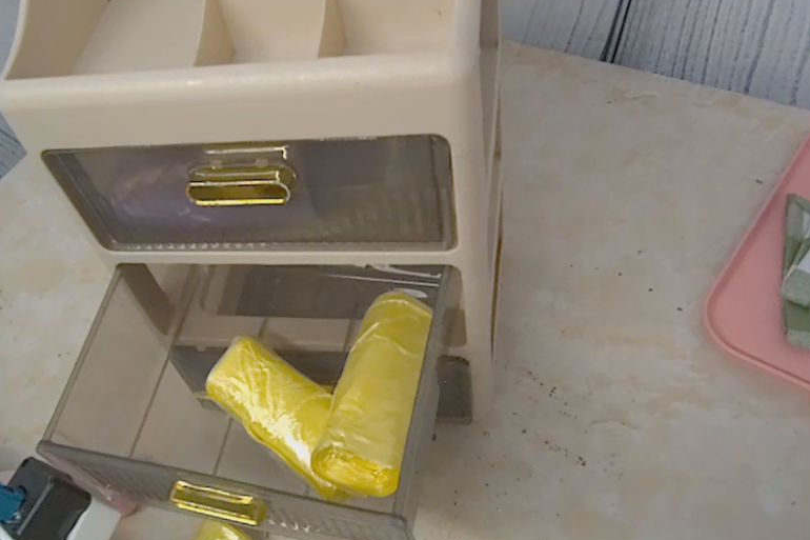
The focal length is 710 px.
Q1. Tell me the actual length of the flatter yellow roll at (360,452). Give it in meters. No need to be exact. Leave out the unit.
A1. 0.10

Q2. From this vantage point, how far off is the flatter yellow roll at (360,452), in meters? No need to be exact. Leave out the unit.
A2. 0.32

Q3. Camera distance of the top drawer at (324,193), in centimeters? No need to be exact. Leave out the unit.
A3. 32

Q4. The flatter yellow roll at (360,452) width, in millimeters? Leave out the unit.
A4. 37

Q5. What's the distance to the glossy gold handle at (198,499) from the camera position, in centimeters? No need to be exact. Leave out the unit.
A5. 34

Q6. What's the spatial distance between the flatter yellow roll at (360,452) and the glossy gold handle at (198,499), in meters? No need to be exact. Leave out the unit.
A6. 0.09

